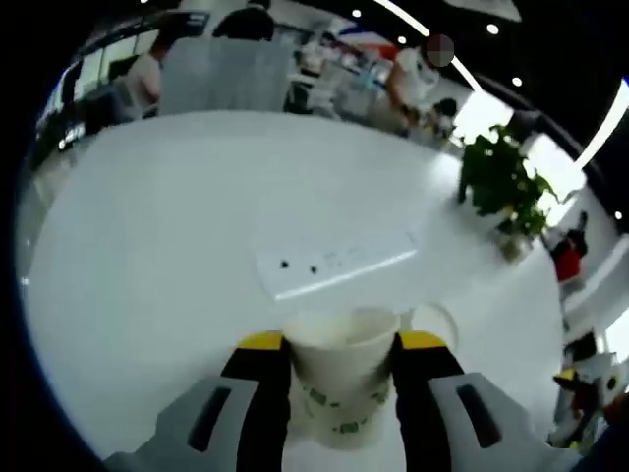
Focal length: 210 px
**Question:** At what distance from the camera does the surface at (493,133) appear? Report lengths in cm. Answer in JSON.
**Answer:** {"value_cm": 39.8}

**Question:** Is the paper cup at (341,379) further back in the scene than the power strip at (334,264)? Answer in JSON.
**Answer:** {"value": false}

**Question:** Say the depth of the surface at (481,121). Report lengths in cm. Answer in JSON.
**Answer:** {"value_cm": 378.3}

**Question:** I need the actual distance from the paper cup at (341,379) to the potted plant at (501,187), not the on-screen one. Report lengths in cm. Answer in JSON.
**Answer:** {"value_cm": 55.9}

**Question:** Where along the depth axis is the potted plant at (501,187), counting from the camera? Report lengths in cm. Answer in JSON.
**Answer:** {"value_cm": 39.6}

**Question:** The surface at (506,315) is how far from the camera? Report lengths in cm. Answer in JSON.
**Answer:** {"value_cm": 32.1}

